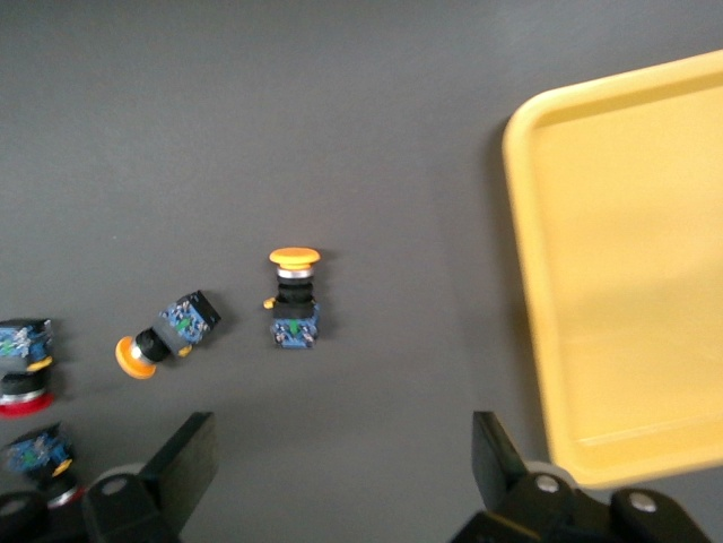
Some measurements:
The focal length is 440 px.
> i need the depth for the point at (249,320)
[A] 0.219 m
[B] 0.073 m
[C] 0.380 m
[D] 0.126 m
C
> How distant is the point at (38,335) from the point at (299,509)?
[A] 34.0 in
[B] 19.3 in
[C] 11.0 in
C
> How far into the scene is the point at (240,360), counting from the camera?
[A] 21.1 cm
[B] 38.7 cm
B
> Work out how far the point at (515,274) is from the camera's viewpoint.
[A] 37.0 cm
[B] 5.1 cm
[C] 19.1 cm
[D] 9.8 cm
A
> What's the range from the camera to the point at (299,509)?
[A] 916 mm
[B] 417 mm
B
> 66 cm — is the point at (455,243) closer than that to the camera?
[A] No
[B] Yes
B
